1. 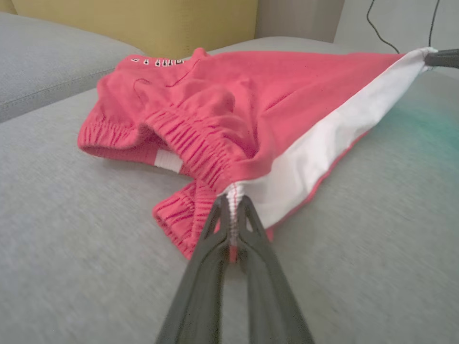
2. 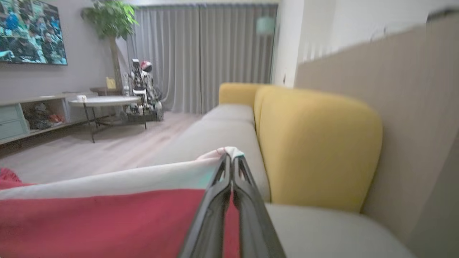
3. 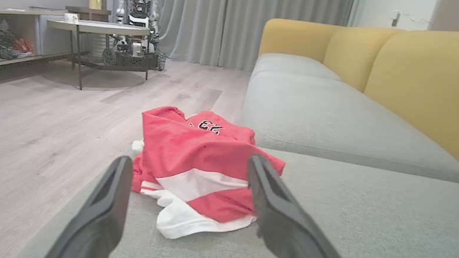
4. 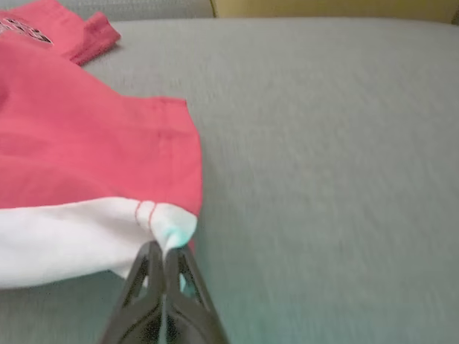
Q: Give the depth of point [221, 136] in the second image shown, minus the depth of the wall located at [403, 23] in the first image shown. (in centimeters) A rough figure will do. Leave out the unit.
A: 48
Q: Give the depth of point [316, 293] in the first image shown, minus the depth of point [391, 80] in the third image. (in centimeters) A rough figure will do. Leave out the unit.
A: -129
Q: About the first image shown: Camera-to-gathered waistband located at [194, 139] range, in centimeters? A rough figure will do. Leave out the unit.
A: 13
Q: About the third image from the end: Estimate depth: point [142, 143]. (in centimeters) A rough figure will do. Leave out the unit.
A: 204
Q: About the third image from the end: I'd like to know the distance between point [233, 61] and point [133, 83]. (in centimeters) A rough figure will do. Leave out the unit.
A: 189
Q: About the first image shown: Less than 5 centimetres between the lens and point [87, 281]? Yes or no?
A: no
